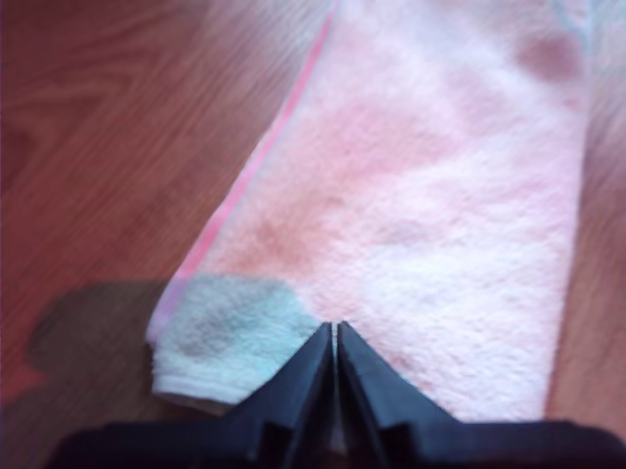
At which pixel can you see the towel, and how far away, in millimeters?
(430,216), 155 millimeters

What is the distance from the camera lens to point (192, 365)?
123 mm

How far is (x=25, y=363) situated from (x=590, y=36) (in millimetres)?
292

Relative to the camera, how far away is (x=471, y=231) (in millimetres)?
152

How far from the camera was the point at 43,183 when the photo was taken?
0.163 m

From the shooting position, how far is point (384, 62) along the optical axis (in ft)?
0.606

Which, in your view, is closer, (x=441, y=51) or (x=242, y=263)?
(x=242, y=263)

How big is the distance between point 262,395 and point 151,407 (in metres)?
0.063

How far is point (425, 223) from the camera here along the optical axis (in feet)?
0.504

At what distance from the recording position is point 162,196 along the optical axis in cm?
16.6

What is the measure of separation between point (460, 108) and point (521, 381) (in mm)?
105

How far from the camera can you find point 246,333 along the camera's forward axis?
0.129m

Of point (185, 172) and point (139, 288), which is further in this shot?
point (185, 172)

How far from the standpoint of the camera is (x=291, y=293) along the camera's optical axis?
0.138 metres

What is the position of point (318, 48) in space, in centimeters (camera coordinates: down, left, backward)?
(-8.0, 0.1, -18.5)

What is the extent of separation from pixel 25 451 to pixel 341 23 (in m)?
0.191

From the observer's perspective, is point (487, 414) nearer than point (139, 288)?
Yes

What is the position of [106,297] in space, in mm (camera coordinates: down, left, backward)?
(19, 71, -147)
